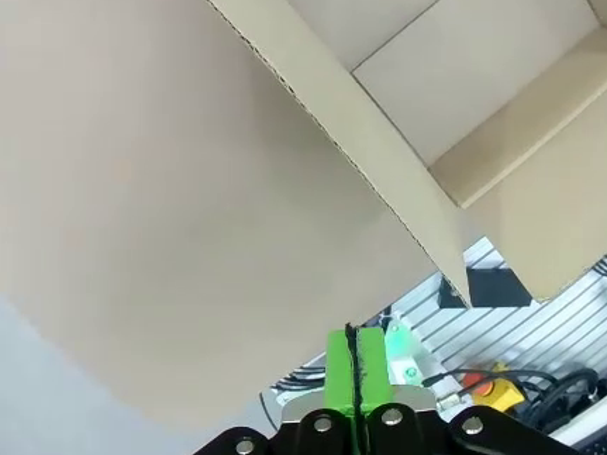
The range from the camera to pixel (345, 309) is 562 millimeters.
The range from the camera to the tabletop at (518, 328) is 766 millimeters.
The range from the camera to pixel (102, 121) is 467 millimeters.
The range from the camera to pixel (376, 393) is 118 millimeters.
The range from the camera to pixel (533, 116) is 421 millimeters.
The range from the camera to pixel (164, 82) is 455 millimeters.
